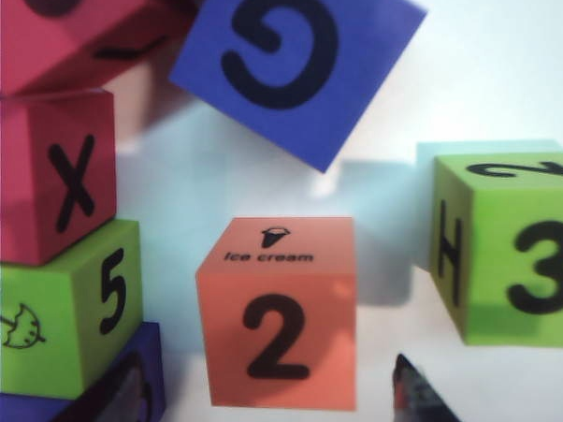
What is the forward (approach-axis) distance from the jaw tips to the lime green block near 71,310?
3.8cm
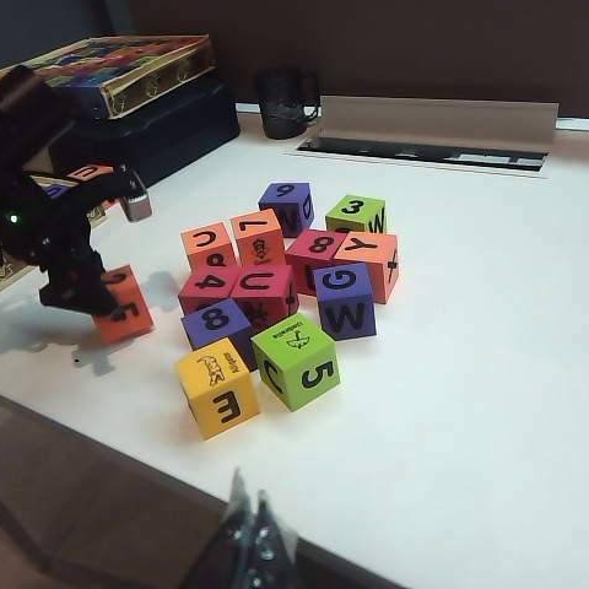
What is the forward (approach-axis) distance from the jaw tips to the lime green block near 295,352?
29.1cm
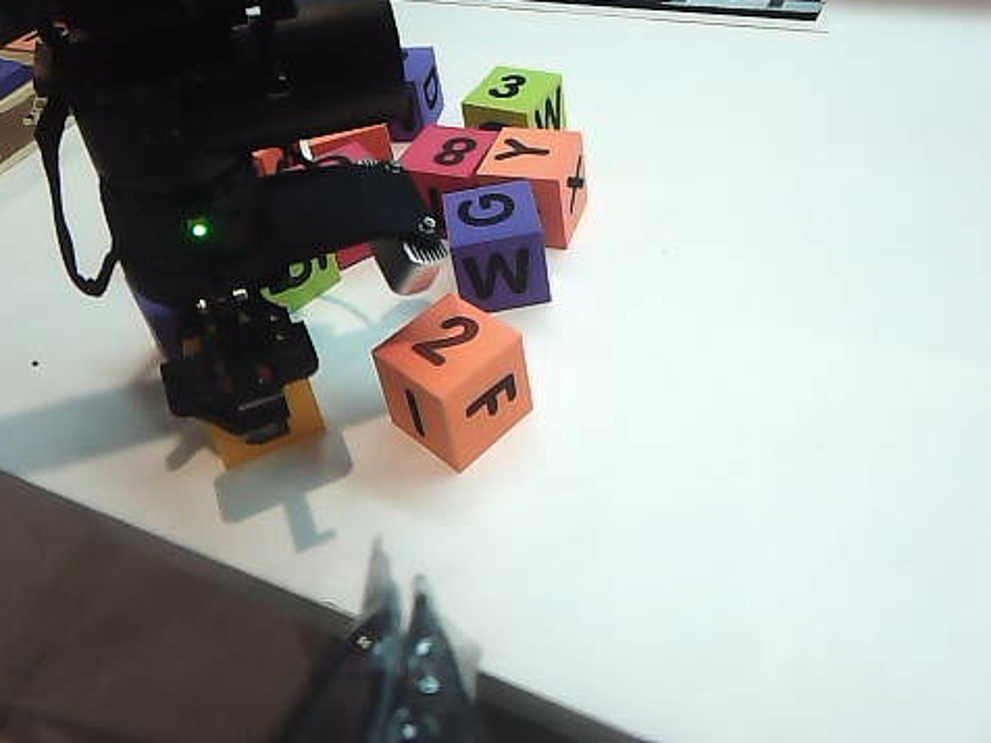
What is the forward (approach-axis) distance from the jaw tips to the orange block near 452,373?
26.3cm
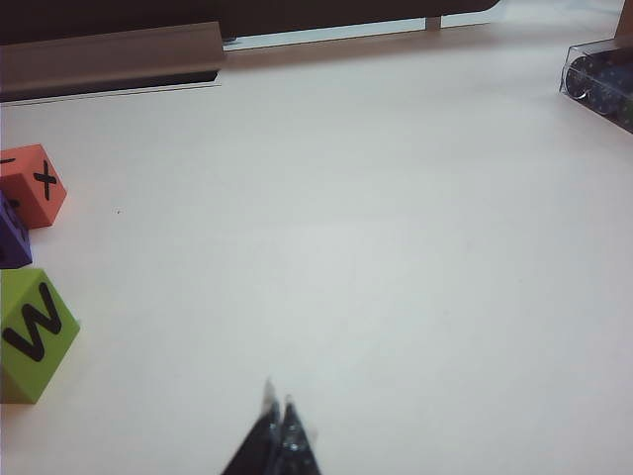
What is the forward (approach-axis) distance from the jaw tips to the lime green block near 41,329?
11.5cm
